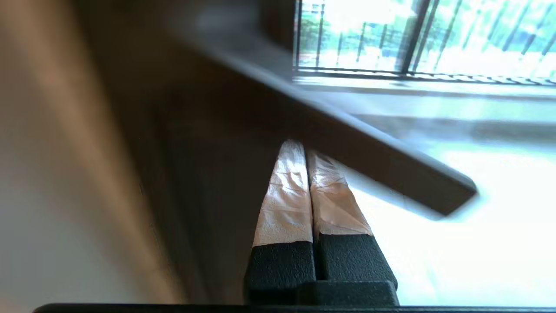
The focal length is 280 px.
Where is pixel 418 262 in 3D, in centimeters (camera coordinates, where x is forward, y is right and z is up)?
(134.3, 66.3, -49.1)

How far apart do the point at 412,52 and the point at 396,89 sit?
0.322m

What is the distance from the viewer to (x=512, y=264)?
1337 millimetres

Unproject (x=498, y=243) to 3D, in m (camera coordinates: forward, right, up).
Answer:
(1.427, 1.109, -0.425)

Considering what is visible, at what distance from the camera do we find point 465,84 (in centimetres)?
218.3

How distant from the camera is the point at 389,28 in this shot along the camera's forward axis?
207.8 centimetres

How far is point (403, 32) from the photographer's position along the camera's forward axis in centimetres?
208.3

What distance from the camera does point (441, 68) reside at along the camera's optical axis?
223.3 cm

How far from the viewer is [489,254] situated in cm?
137.4

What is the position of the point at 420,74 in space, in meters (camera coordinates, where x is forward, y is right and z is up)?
(2.251, 1.118, 0.676)

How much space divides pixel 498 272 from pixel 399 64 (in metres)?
1.571

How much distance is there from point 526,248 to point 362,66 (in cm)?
156.9

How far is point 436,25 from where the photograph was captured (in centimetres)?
204.8

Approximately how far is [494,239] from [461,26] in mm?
1505

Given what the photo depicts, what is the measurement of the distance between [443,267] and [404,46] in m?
1.597

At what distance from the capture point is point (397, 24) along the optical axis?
205.4 centimetres

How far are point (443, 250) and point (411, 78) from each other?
1.392 metres

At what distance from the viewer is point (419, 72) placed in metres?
2.255
